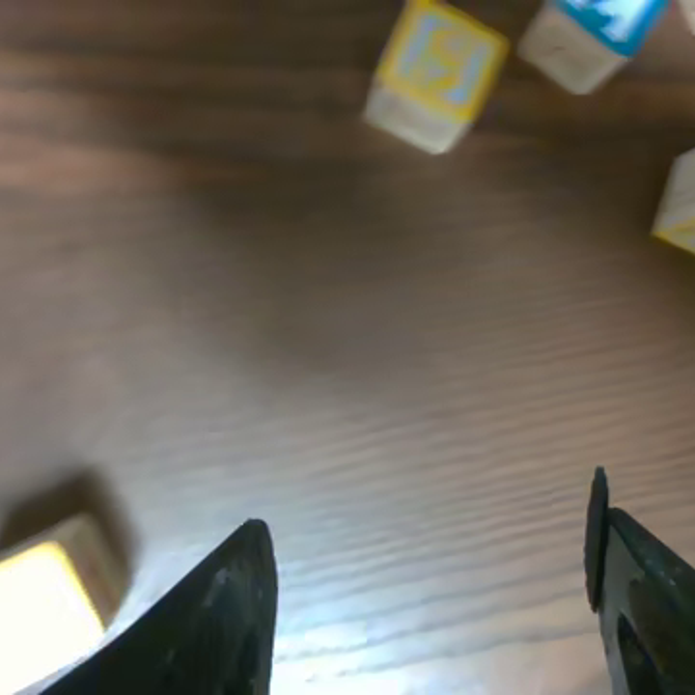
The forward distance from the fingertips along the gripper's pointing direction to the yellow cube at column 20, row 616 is 41 mm.
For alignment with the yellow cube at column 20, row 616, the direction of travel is left.
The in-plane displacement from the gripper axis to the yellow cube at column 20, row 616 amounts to 101 mm left and 56 mm down.
